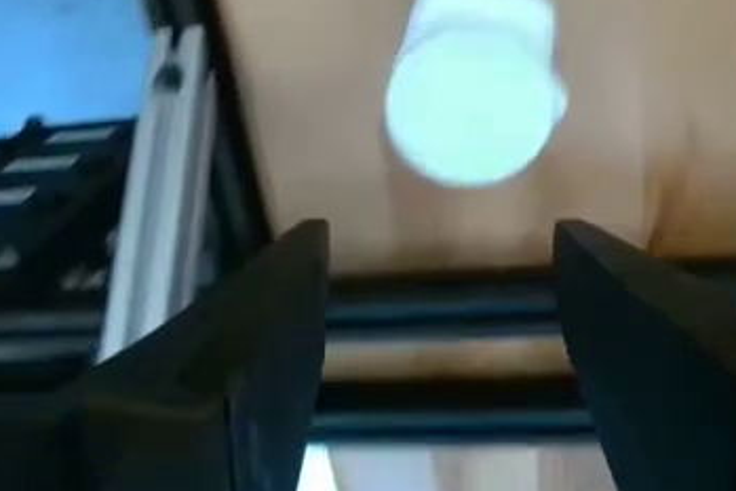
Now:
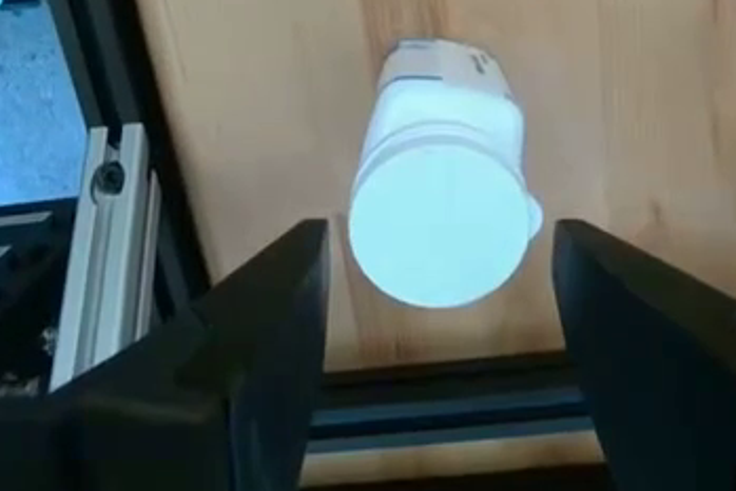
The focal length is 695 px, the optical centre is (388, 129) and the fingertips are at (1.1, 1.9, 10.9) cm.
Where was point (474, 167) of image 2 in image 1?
[503, 51]
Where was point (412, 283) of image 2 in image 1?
[449, 159]
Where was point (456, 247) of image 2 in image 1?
[485, 125]
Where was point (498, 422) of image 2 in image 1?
[528, 325]
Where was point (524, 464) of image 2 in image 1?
[548, 366]
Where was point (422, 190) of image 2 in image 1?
[455, 72]
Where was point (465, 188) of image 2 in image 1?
[494, 71]
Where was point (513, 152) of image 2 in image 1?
[545, 49]
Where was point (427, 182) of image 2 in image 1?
[461, 68]
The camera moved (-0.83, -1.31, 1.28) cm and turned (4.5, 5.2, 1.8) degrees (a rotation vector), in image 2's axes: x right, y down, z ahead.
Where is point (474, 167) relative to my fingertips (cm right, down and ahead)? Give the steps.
Match in image 1: (503, 51)
Lens distortion: small
Corrected for the turn = (503, 51) rotated by (-4.5, -5.2, -1.8) degrees = (437, 104)
Disparity in y = 104 - 167 = -63 px
Pixels from centre = 104 - 129 = -25 px
Depth = (focal length * move down - pixels from centre * move ahead) / disparity = (695 * (-1.31) - (-25) * 1.28) / (-63) = (-910.45 - (-32)) / (-63) = -878.45 / (-63) = 13.9 cm
Right of the camera = (x - centre x) * depth / focal length = (474 - 388) * 13.9 / 695 = 1.7 cm
Down from the camera = (y - centre y) * depth / focal length = (167 - 129) * 13.9 / 695 = 0.8 cm
Offset = (right, down, depth) - fingertips = (1.7, 0.8, 13.9) - (1.1, 1.9, 10.9) = (0.6, -1.1, 3.0) cm
Between the fingers? no
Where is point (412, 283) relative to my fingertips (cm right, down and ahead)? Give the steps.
Match in image 1: (449, 159)
Lens distortion: small
Corrected for the turn = (449, 159) rotated by (-4.5, -5.2, -1.8) degrees = (388, 213)
Disparity in y = 213 - 283 = -70 px
Pixels from centre = 213 - 129 = 84 px
Depth = (focal length * move down - pixels from centre * move ahead) / disparity = (695 * (-1.31) - 84 * 1.28) / (-70) = (-910.45 - 107.52) / (-70) = -1017.97 / (-70) = 14.5 cm
Right of the camera = (x - centre x) * depth / focal length = (412 - 388) * 14.5 / 695 = 0.5 cm
Down from the camera = (y - centre y) * depth / focal length = (283 - 129) * 14.5 / 695 = 3.2 cm
Offset = (right, down, depth) - fingertips = (0.5, 3.2, 14.5) - (1.1, 1.9, 10.9) = (-0.6, 1.3, 3.6) cm
Between the fingers? no
